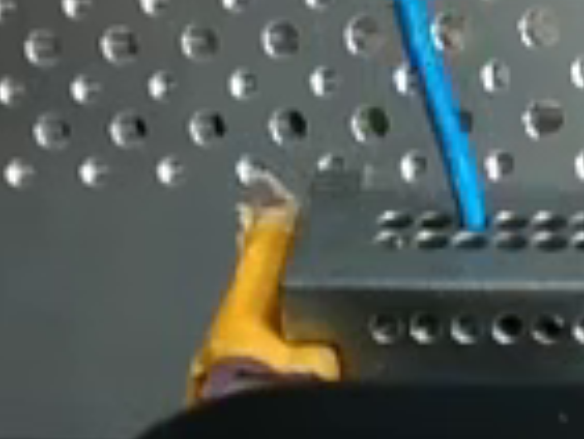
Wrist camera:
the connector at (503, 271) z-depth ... 11.6 centimeters
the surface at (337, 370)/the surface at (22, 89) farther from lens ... The surface at (22, 89)
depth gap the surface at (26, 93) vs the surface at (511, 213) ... 18.7 centimeters
